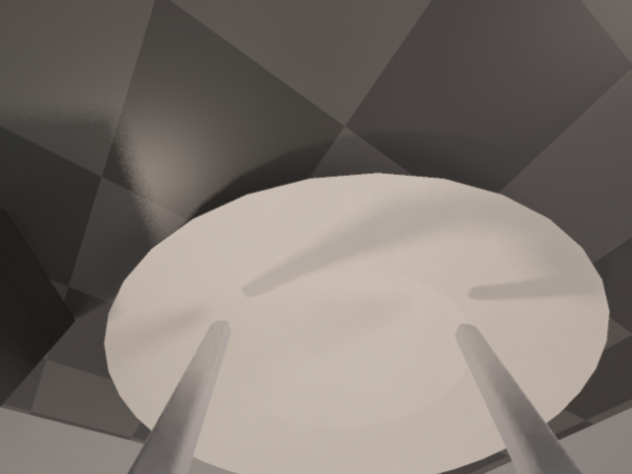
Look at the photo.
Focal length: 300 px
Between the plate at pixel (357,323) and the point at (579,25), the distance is 12cm.
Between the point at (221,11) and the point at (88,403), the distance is 21cm.
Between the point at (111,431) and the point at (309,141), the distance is 22cm.
